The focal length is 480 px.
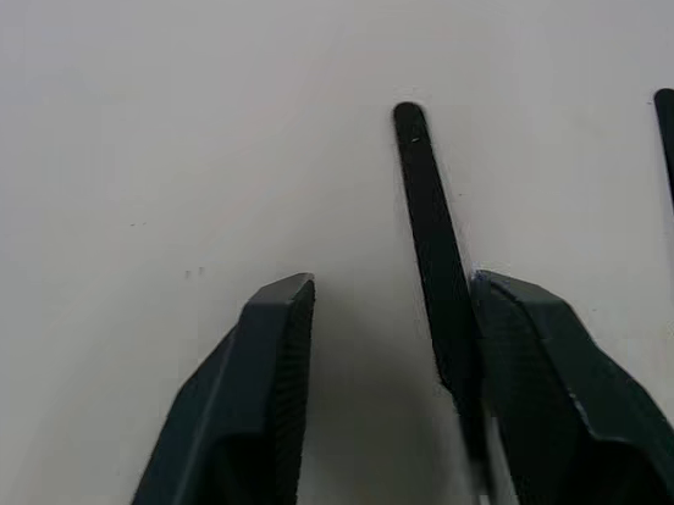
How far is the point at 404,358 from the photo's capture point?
3.75 inches

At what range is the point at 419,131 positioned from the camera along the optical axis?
0.394 feet

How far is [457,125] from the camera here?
121 mm

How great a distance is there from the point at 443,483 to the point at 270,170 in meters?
0.077

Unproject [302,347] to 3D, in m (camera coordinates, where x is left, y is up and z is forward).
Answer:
(0.006, -0.015, 0.079)

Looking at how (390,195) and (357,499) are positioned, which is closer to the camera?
(357,499)

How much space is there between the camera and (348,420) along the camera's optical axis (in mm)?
90

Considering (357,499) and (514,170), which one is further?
(514,170)

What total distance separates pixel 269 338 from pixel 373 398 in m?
0.032

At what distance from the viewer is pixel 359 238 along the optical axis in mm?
108

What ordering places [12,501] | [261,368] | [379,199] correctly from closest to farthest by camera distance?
[261,368] < [12,501] < [379,199]

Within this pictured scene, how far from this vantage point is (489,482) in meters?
0.084

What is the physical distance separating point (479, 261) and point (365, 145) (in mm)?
40

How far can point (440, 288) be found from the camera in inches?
3.99

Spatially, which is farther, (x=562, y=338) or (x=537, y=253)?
(x=537, y=253)

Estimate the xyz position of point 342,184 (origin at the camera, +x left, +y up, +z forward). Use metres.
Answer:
(-0.001, 0.016, 0.114)

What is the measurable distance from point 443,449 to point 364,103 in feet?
0.277

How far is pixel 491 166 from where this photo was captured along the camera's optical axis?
0.115 m

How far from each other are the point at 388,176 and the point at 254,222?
3.3 cm

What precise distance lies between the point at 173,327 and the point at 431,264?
5.5 cm

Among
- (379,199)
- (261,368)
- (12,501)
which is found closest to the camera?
(261,368)

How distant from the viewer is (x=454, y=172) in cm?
11.5

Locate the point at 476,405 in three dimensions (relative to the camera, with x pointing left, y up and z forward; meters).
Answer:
(-0.026, -0.028, 0.089)
